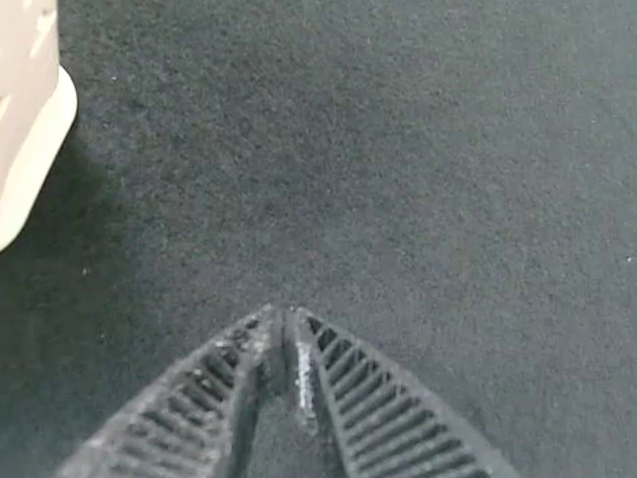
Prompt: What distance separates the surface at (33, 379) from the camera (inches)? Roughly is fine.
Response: 7 in

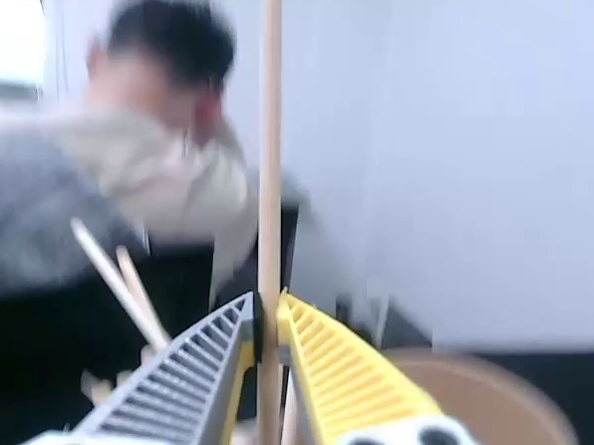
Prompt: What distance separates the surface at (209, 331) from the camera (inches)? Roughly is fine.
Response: 4 in

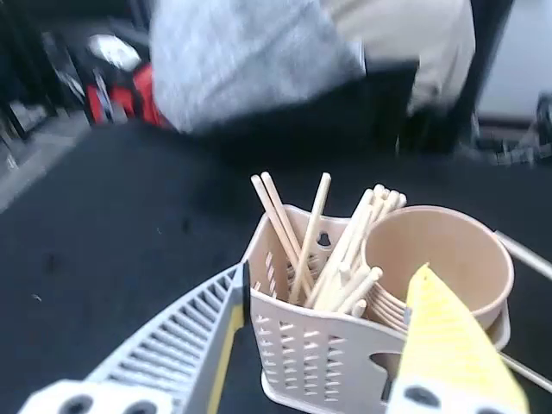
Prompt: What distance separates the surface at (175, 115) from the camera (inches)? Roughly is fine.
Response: 21 in

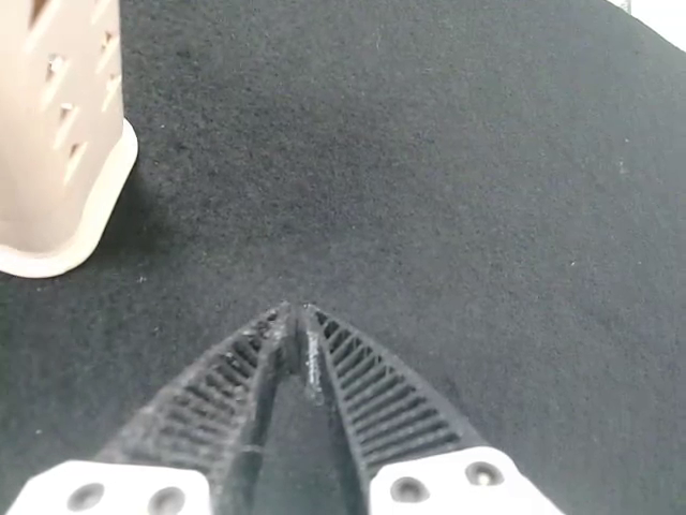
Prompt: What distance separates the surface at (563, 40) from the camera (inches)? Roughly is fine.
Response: 12 in

